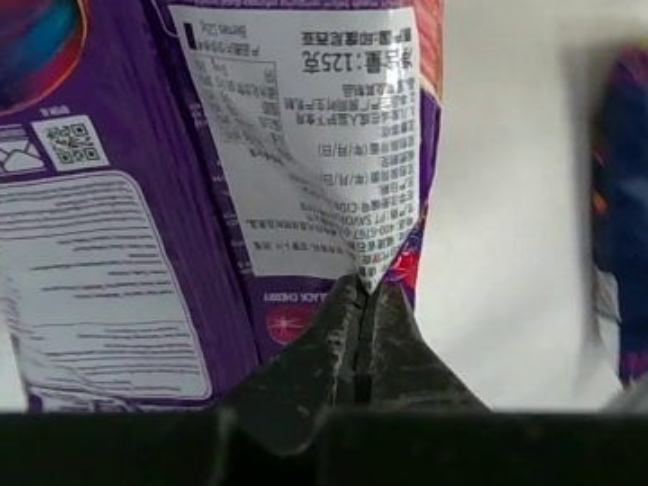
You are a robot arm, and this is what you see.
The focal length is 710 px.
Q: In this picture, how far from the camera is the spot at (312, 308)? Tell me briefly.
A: From the viewpoint of this photo, the spot at (312, 308) is 151 millimeters away.
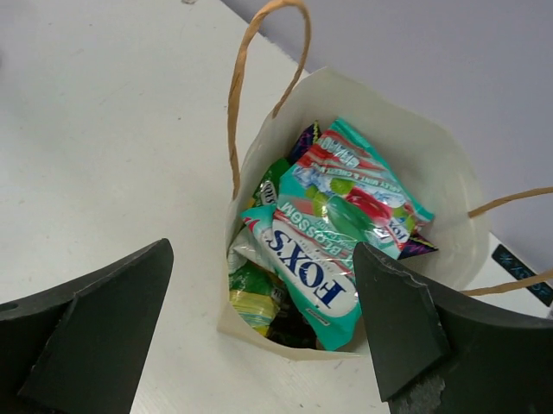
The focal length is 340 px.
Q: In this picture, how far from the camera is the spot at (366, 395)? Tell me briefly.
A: From the viewpoint of this photo, the spot at (366, 395) is 429 millimeters away.
